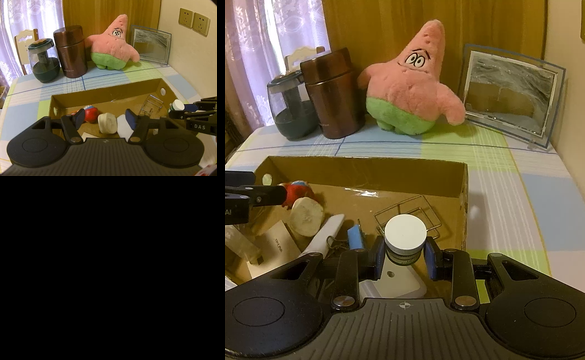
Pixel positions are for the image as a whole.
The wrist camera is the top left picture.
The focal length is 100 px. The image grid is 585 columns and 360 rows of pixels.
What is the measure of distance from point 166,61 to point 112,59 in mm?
302

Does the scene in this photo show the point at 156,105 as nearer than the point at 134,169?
No

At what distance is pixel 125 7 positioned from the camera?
1.146 feet

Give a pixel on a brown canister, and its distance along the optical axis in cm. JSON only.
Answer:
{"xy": [70, 52], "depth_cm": 32.5}

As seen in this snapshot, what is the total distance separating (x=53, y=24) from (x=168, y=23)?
1158mm

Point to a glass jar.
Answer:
[43,61]

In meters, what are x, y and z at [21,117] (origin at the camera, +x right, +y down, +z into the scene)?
(-0.283, 0.104, 0.239)

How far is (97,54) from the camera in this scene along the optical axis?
14.55 inches

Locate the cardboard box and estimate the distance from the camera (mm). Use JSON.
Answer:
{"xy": [108, 92], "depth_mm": 276}

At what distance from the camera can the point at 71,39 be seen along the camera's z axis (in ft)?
0.98

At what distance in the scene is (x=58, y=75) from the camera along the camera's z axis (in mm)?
399

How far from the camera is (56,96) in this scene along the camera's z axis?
9.58 inches

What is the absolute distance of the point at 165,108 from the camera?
10.95 inches

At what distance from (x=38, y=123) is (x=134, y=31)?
0.50m

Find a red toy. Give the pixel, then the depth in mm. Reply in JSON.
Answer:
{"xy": [91, 113], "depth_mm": 227}

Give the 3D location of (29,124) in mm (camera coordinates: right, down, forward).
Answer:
(-233, 115, 227)

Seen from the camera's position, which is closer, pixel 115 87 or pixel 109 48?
pixel 115 87

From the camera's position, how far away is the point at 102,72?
0.41 m

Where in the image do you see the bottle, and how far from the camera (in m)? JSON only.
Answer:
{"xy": [176, 105], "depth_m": 0.170}

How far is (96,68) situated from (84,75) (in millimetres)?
62

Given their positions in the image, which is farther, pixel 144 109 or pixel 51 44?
pixel 51 44

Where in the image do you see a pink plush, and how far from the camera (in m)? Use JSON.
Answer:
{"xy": [113, 46], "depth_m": 0.340}

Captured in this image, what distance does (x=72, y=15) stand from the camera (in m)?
0.32
